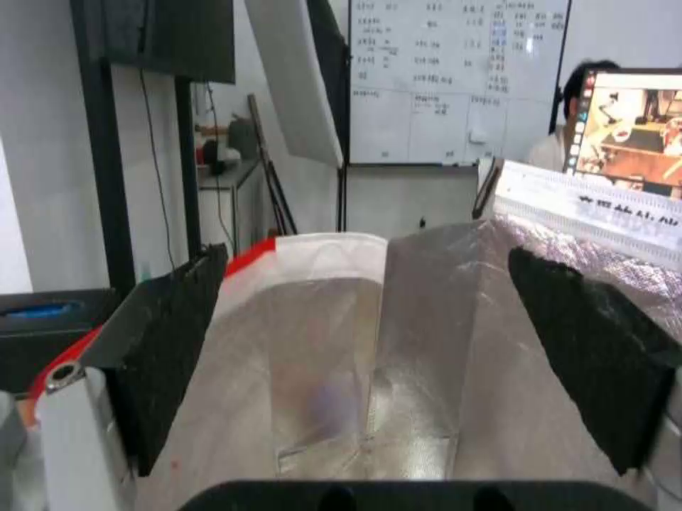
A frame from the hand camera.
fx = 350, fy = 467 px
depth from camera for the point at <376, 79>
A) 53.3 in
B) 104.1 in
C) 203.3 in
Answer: B
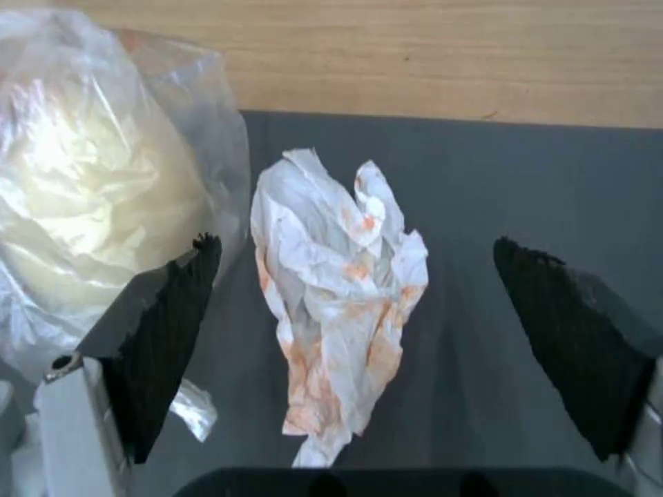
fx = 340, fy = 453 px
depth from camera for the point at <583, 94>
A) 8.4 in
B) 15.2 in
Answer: A
